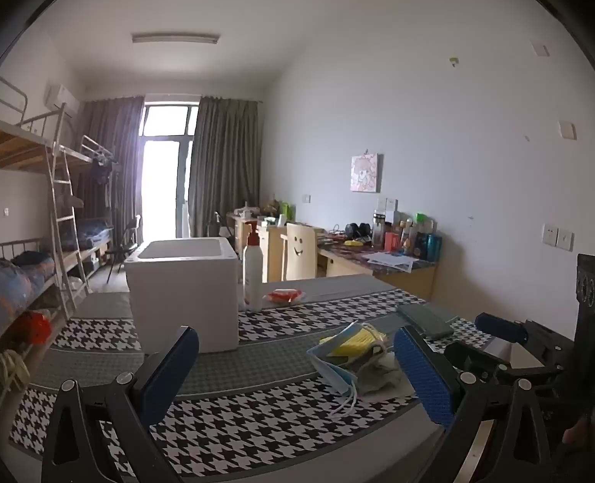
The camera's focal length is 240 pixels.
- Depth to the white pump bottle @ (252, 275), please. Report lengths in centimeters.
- 49.9 cm
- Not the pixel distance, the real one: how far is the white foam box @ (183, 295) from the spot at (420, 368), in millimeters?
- 319 mm
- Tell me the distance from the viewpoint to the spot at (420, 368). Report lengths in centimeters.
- 7.7 cm
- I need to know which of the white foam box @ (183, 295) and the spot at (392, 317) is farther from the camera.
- the spot at (392, 317)
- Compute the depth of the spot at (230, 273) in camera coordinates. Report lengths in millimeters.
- 334 mm
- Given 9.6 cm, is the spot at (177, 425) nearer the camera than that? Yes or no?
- no
